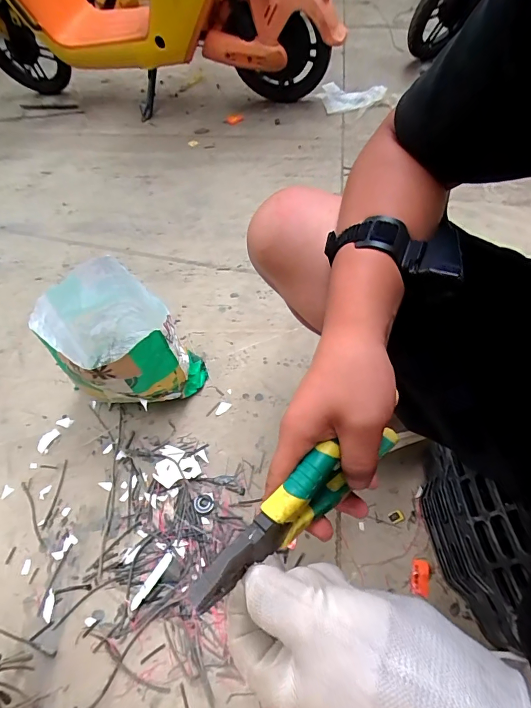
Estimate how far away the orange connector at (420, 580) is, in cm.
62.5
